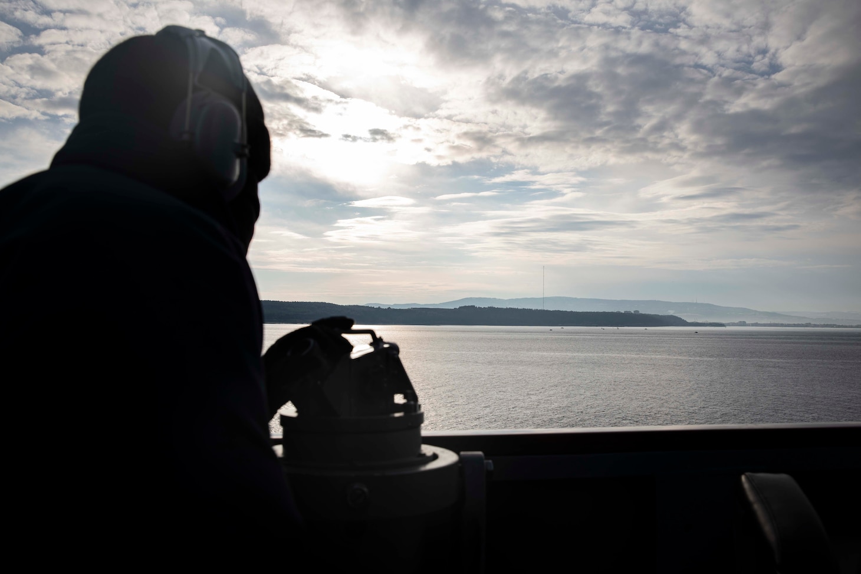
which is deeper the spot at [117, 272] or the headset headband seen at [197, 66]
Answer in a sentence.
The headset headband seen at [197, 66] is deeper.
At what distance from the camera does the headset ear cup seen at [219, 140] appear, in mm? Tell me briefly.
Roughly 835 millimetres from the viewpoint.
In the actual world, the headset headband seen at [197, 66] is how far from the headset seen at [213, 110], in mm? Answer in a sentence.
I'd say 56 millimetres.
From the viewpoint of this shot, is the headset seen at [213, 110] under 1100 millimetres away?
yes
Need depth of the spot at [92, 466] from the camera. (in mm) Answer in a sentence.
It's roughly 643 millimetres from the lens.
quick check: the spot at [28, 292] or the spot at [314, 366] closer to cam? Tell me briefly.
The spot at [28, 292].
